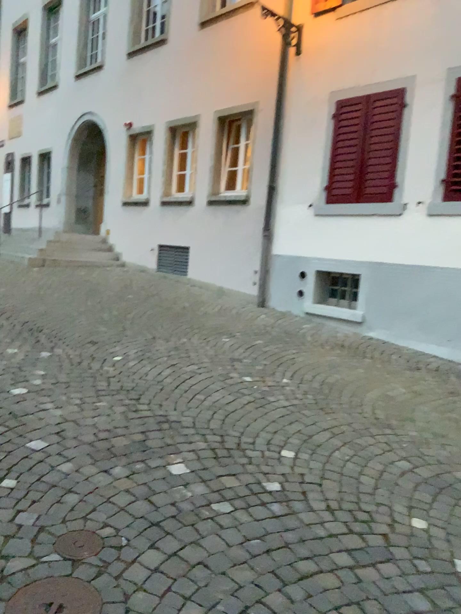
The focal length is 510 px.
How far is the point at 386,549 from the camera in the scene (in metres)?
2.21

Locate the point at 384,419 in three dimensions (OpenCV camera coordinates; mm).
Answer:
(1130, 874, 3723)

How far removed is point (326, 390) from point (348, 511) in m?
1.79

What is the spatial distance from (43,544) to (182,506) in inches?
24.4

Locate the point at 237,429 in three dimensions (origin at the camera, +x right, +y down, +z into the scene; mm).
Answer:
(52, 835, 3291)

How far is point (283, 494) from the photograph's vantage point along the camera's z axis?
8.34ft

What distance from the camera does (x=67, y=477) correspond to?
7.97 ft

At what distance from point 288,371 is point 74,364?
187 centimetres

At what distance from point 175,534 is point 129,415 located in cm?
125

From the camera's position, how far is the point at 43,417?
119 inches

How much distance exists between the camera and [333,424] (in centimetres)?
354

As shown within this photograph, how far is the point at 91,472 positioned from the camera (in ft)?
8.19

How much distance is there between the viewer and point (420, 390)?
14.5ft

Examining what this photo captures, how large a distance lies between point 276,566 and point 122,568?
0.59 metres

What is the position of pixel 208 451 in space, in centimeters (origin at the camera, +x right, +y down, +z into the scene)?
(-12, 87, 292)

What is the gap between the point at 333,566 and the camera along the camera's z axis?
6.73ft

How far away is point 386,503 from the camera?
102 inches
